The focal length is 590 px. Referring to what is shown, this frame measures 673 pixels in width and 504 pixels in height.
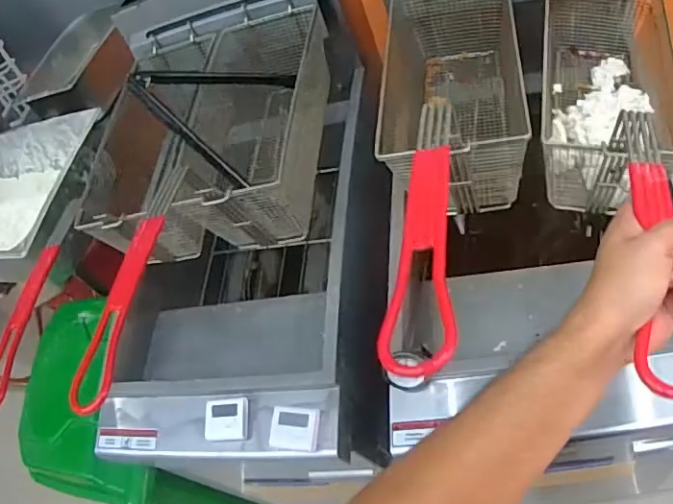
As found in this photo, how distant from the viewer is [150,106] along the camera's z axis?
29.83 inches

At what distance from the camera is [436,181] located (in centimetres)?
44.0

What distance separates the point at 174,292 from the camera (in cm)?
102.6

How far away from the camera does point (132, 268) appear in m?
0.530

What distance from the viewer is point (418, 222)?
41.9cm

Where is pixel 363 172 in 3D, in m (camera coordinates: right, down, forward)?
(0.038, -0.116, 0.857)

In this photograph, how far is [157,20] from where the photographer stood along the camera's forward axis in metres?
0.916

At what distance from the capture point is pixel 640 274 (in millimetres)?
325

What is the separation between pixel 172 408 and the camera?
2.504 feet

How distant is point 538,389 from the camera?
333mm
